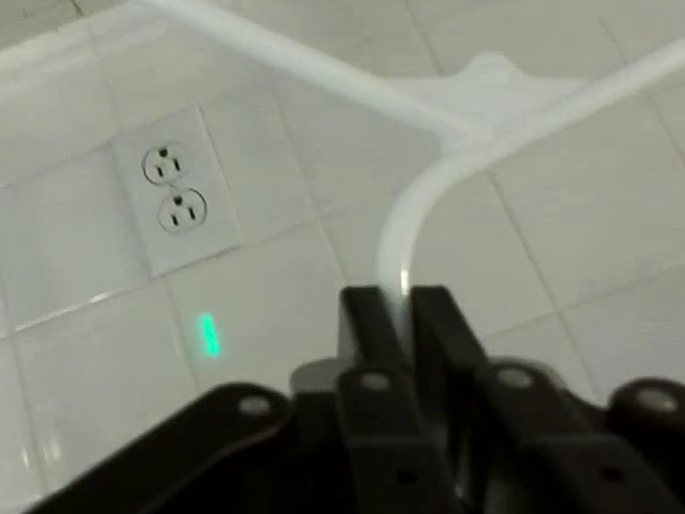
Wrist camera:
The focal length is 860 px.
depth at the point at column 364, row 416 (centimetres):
11.9
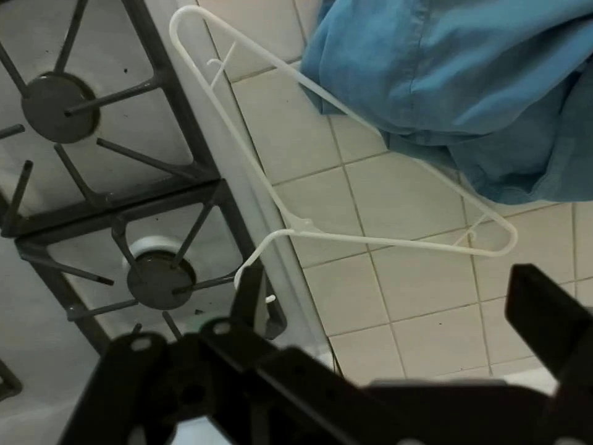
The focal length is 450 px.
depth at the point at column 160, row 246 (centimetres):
55.1
